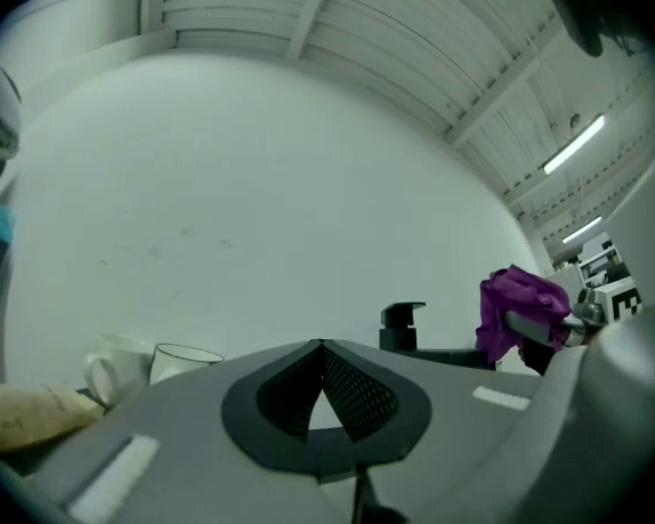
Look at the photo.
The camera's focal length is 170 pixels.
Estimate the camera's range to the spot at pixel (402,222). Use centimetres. 44.2
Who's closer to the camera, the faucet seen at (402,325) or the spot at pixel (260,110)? faucet seen at (402,325)
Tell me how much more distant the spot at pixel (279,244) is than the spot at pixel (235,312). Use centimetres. 6.3
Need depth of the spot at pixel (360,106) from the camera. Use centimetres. 77.8
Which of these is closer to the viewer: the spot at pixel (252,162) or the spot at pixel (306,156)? spot at pixel (252,162)
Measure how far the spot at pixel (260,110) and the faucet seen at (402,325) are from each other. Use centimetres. 69.2
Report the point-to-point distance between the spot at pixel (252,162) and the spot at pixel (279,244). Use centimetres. 21.2
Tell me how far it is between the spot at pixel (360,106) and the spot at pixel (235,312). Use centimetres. 116.0
